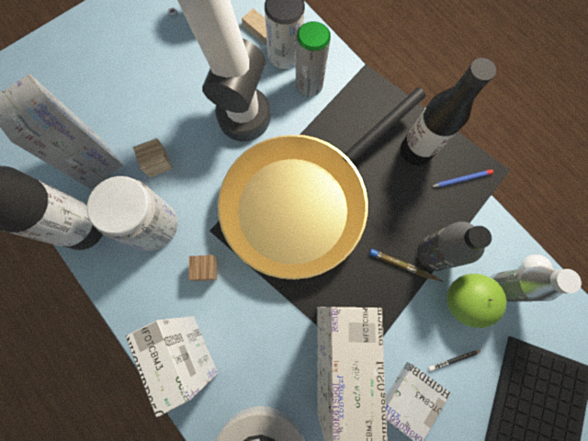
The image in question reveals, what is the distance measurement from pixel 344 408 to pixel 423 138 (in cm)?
40.2

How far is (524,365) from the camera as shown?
0.561 metres

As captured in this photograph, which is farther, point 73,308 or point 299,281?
point 73,308

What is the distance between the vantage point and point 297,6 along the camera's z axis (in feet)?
1.902

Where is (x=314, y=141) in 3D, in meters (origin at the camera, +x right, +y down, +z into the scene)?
(0.035, -0.132, 0.612)

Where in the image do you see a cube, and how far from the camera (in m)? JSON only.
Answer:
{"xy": [152, 157], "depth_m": 0.603}

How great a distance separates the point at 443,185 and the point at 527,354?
29.7cm

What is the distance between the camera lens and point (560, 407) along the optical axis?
54.8cm

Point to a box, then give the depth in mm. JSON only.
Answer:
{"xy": [54, 133], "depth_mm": 486}

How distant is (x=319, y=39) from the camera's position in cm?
55.3

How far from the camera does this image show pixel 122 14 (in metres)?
0.715

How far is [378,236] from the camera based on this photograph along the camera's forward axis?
0.619 m

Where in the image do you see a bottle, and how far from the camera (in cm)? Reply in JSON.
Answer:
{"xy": [446, 114], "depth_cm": 50.0}

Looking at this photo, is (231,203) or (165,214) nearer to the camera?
(165,214)

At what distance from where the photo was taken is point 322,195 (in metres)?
0.630

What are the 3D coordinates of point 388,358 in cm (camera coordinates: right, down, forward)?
(14.9, 21.9, 57.6)

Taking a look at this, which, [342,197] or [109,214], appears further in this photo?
[342,197]

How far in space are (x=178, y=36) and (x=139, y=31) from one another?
0.255 feet

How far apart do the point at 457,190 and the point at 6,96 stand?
0.684 m

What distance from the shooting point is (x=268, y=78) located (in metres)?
0.688
